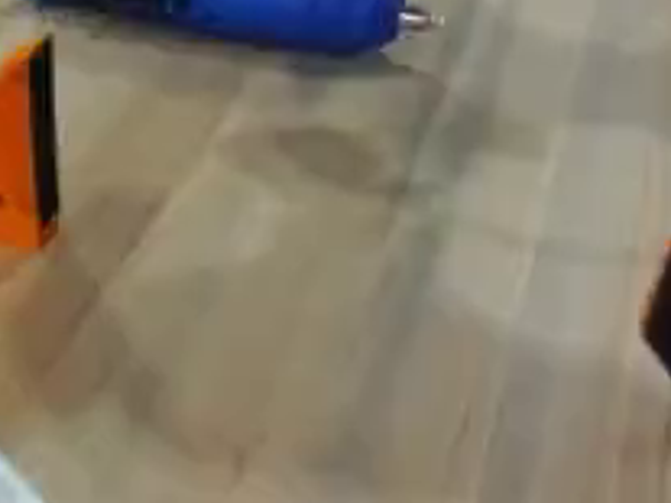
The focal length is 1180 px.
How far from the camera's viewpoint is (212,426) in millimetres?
394

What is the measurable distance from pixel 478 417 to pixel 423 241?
0.315 ft

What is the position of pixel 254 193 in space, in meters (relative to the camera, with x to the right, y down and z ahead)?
(-0.035, -0.025, 0.503)

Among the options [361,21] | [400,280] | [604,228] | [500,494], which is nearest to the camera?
[500,494]

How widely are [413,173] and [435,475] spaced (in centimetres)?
17.1

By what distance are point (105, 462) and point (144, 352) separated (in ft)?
0.174

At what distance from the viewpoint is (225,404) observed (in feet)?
1.320

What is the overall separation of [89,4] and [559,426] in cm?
33.7

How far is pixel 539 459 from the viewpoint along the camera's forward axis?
15.83 inches

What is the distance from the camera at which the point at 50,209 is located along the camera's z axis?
0.458 m

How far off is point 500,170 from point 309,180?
0.084m

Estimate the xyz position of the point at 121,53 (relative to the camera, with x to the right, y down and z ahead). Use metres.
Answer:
(-0.108, -0.100, 0.588)

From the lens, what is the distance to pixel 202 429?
392 millimetres

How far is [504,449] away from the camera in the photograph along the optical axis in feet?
1.321

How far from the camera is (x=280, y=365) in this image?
42.2 centimetres

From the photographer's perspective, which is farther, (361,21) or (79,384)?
(361,21)

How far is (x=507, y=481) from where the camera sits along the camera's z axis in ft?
1.288

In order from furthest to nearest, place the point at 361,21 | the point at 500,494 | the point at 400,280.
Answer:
the point at 361,21 → the point at 400,280 → the point at 500,494

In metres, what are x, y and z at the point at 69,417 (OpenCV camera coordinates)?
(-0.089, 0.056, 0.389)

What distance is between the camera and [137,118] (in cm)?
54.1

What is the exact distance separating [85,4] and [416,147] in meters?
0.198

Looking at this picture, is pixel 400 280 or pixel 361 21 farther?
pixel 361 21
